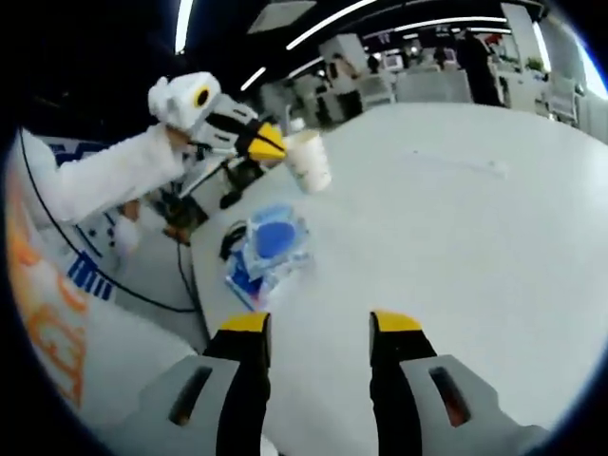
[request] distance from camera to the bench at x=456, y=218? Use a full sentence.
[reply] Along the camera's viewing axis, the bench at x=456, y=218 is 25.0 cm out.
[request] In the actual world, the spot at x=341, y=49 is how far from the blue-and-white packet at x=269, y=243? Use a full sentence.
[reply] A straight line from the spot at x=341, y=49 to the blue-and-white packet at x=269, y=243 would be 392.4 cm long.
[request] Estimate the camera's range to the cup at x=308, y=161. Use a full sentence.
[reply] The cup at x=308, y=161 lies at roughly 26.4 cm from the camera.
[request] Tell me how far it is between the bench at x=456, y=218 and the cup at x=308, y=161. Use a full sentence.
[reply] The distance from the bench at x=456, y=218 to the cup at x=308, y=161 is 23.7 cm.
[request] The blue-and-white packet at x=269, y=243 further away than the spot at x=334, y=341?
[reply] yes
